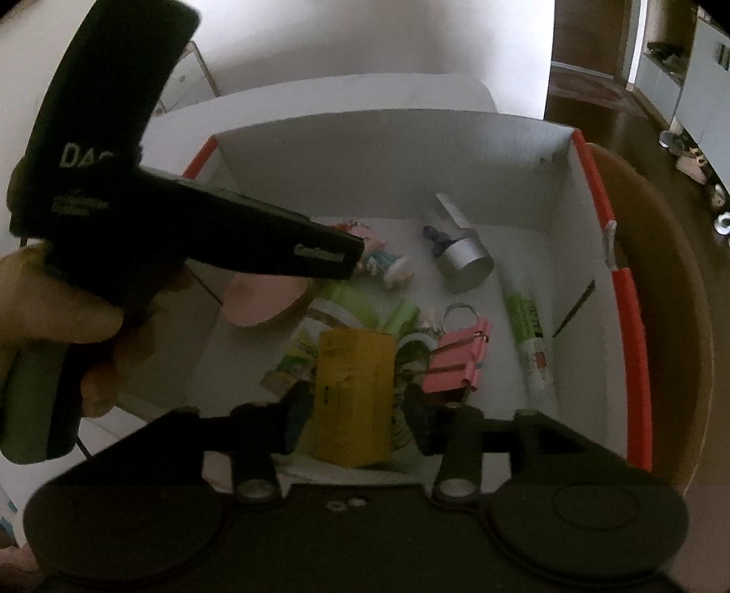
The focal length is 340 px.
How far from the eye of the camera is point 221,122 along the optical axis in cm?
44.3

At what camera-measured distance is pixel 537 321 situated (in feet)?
0.703

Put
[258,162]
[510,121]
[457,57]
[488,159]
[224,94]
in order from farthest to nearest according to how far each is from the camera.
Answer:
[224,94]
[457,57]
[258,162]
[488,159]
[510,121]

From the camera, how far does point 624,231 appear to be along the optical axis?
0.825 ft

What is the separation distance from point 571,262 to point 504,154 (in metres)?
0.088

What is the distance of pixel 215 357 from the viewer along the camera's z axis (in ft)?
0.797

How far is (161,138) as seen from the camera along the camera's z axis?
46.9cm

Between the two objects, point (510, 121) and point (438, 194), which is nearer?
point (510, 121)

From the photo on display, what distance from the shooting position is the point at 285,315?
0.242 m

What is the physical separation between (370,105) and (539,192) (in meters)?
0.277

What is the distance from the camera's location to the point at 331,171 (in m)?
0.246

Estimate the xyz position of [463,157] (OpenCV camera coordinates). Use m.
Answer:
(0.072, -0.112, 0.215)

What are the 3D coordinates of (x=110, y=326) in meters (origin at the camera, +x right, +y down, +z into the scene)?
(-0.085, 0.004, 0.093)

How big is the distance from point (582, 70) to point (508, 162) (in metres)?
2.566

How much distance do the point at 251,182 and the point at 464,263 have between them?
18.4 cm

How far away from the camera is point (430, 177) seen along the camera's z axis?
0.237 meters

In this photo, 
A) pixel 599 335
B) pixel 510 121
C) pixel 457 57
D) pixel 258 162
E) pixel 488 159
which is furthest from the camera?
pixel 457 57

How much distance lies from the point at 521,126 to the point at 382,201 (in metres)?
0.126

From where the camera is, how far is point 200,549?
0.039m

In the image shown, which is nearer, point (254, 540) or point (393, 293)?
point (254, 540)

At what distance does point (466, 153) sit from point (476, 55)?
0.980m

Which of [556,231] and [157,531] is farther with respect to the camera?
[556,231]

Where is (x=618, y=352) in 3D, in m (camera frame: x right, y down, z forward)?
(0.108, 0.015, 0.114)
